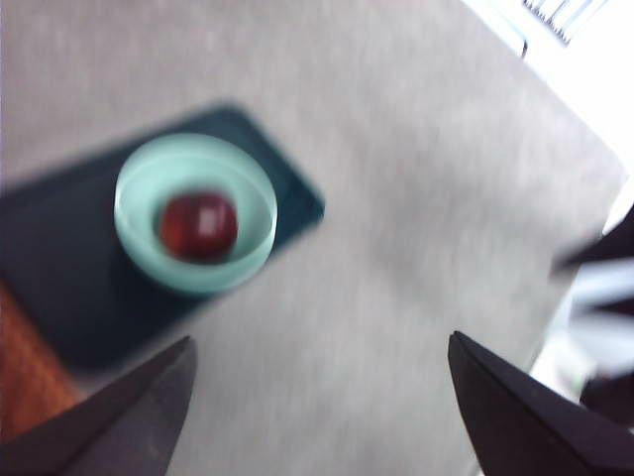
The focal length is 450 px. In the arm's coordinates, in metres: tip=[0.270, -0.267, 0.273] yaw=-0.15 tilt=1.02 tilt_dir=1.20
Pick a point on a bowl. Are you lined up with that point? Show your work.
Bowl: pixel (252, 244)
Spot straight below the gripper: below the image
Error right in the image ≈ 0.007 m
Error up in the image ≈ 0.170 m
Image right, in the arm's axes = (cos(yaw), sin(yaw)) = (cos(-0.15), sin(-0.15)) = (0.989, -0.149)
Image up, in the arm's axes = (-sin(yaw), cos(yaw)) = (0.149, 0.989)
Move = error right * image right + error up * image up = 0.007 * (0.989, -0.149) + 0.170 * (0.149, 0.989) = (0.032, 0.167) m
New position = tip + move = (0.270, -0.267) + (0.032, 0.167) = (0.302, -0.100) m
Length of the move = sqrt(0.032^2 + 0.167^2) = 0.170 m
Lined up (within 0.02 m)? 0.170 >= 0.02, so no
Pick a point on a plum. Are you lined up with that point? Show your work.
Plum: pixel (198, 227)
Spot straight below the gripper: below the image
Error right in the image ≈ -0.038 m
Error up in the image ≈ 0.167 m
Image right, in the arm's axes = (cos(yaw), sin(yaw)) = (cos(-0.15), sin(-0.15)) = (0.989, -0.149)
Image up, in the arm's axes = (-sin(yaw), cos(yaw)) = (0.149, 0.989)
Move = error right * image right + error up * image up = -0.038 * (0.989, -0.149) + 0.167 * (0.149, 0.989) = (-0.013, 0.171) m
New position = tip + move = (0.270, -0.267) + (-0.013, 0.171) = (0.257, -0.096) m
Length of the move = sqrt((-0.013)^2 + 0.171^2) = 0.171 m
Lined up (within 0.02 m)? 0.171 >= 0.02, so no
